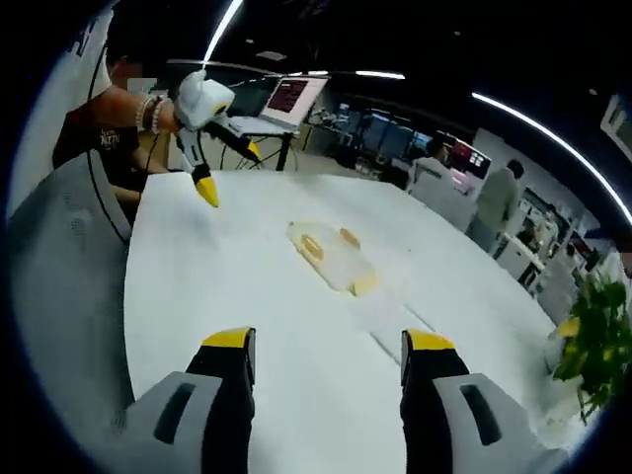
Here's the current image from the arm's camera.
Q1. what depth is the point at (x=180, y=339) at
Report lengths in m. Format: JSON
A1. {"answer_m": 0.169}

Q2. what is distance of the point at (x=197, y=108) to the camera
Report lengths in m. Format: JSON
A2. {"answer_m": 0.205}

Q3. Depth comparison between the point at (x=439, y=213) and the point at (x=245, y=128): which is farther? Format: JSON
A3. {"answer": "point at (x=439, y=213)"}

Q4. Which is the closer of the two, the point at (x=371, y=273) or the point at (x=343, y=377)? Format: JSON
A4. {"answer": "point at (x=343, y=377)"}

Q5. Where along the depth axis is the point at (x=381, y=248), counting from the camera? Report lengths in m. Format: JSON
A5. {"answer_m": 0.473}

